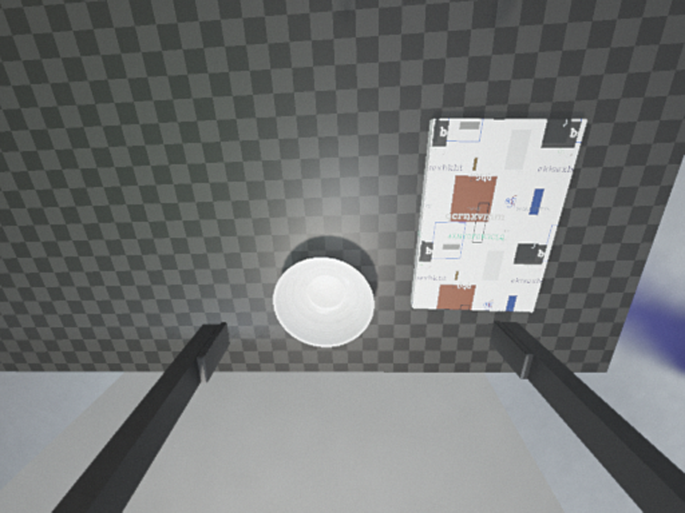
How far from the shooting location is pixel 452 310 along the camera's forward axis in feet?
1.396

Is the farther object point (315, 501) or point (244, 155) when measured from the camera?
point (315, 501)

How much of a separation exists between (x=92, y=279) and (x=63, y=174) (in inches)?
6.24

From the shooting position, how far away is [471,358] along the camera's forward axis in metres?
0.454

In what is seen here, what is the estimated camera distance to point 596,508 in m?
1.516

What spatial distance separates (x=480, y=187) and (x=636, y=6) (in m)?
0.228

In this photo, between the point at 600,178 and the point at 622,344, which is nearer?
the point at 600,178

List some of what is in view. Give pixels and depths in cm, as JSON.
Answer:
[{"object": "book", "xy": [491, 210], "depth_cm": 35.5}, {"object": "bowl", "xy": [323, 302], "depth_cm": 42.7}]

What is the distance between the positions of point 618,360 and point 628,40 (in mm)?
1400

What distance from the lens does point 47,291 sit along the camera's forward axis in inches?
17.67

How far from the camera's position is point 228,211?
38.9 centimetres

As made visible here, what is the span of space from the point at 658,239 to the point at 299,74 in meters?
1.366

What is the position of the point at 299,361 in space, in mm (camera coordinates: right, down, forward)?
(-73, 177, 473)

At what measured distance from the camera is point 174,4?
0.310 m

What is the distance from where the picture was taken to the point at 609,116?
32.7cm

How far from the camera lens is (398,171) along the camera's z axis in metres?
0.360

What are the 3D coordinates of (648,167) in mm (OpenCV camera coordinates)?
(374, -109, 344)

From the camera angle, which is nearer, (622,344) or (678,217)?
(678,217)
